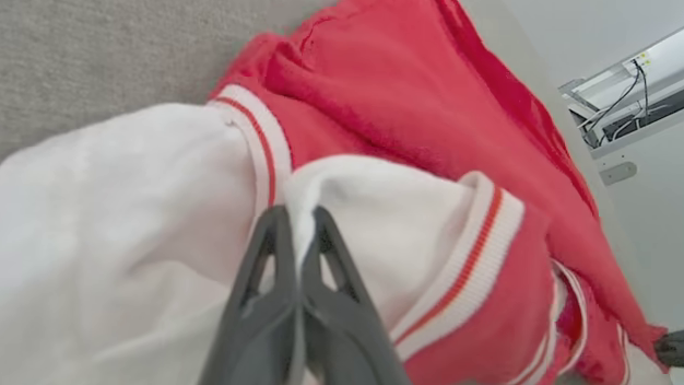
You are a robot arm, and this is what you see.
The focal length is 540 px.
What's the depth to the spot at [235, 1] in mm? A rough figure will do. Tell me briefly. Roughly 191mm.
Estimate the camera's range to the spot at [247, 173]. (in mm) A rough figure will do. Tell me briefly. Somewhere near 125mm.
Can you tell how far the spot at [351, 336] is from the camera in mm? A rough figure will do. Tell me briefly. About 73mm from the camera.
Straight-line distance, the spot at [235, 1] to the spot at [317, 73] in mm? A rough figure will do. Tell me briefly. Roughly 40mm.
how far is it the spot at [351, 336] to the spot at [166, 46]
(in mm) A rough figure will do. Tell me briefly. Estimated: 121mm.
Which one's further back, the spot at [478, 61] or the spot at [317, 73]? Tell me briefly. Looks like the spot at [478, 61].
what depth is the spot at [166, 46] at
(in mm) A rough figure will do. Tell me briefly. About 159mm from the camera.
